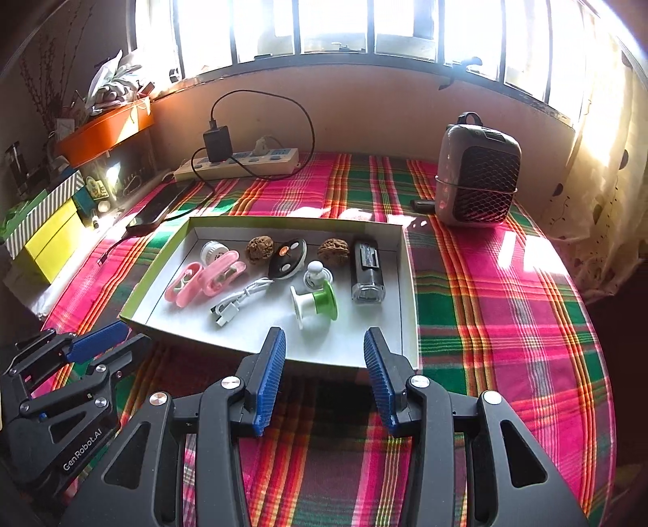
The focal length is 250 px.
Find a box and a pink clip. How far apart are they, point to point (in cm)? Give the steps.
Box: at (327, 343), depth ≈ 18.8 cm
Pink clip: at (223, 269), depth ≈ 21.4 cm
Gap across the image ≈ 10.9 cm
Depth gap = 21.4 − 18.8 = 2.6 cm
Straight-line distance = √(gap across the image² + depth gap²) = √(10.9² + 2.6²) = 11.2 cm
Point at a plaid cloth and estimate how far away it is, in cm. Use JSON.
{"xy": [505, 322], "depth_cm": 18.8}
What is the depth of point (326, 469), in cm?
12.2
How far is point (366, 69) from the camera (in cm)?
34.7
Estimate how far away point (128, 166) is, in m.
0.406
